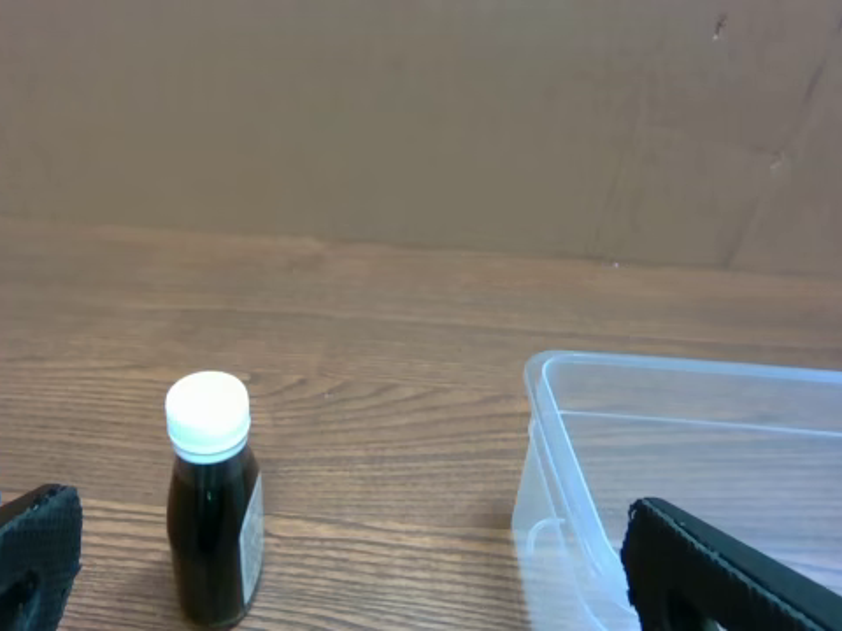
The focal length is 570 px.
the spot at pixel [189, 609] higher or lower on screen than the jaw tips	Lower.
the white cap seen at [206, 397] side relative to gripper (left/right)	Left.
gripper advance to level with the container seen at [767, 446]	15.5 cm.
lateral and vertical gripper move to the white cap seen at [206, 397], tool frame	Left by 5.2 cm / down by 4.6 cm.
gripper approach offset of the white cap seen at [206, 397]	10.3 cm.
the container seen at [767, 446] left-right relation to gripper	Right.
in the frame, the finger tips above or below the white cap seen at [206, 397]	Below.
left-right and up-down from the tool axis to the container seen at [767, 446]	Right by 20.9 cm / down by 11.0 cm.
